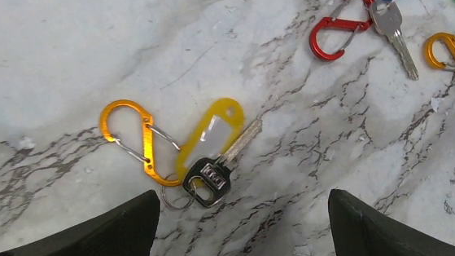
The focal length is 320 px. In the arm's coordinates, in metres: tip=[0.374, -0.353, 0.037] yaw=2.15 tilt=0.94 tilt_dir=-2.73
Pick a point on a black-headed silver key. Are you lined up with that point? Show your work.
Black-headed silver key: at (209, 178)
Going straight down, the gripper lands at: (236, 194)
Error right in the image ≈ -0.015 m
Error up in the image ≈ 0.008 m
Image right, in the arm's axes = (cos(yaw), sin(yaw)) = (cos(2.15), sin(2.15)) = (-0.547, 0.837)
Image up, in the arm's axes = (-sin(yaw), cos(yaw)) = (-0.837, -0.547)
Move = error right × image right + error up × image up = -0.015 × (-0.547, 0.837) + 0.008 × (-0.837, -0.547) = (0.002, -0.017) m
Goal = tip + move = (0.374, -0.353) + (0.002, -0.017) = (0.376, -0.370) m
Distance to move = √(0.002² + (-0.017)²) = 0.017 m
Lined up (within 0.02 m)? 0.017 < 0.02, so yes
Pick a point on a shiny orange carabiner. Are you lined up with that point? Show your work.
Shiny orange carabiner: at (129, 139)
Going straight down, the gripper lands at: (236, 194)
Error right in the image ≈ -0.054 m
Error up in the image ≈ 0.029 m
Image right, in the arm's axes = (cos(yaw), sin(yaw)) = (cos(2.15), sin(2.15)) = (-0.547, 0.837)
Image up, in the arm's axes = (-sin(yaw), cos(yaw)) = (-0.837, -0.547)
Move = error right × image right + error up × image up = -0.054 × (-0.547, 0.837) + 0.029 × (-0.837, -0.547) = (0.005, -0.061) m
Goal = tip + move = (0.374, -0.353) + (0.005, -0.061) = (0.379, -0.414) m
Distance to move = √(0.005² + (-0.061)²) = 0.061 m
Lined up (within 0.02 m)? 0.061 ≥ 0.02, so no
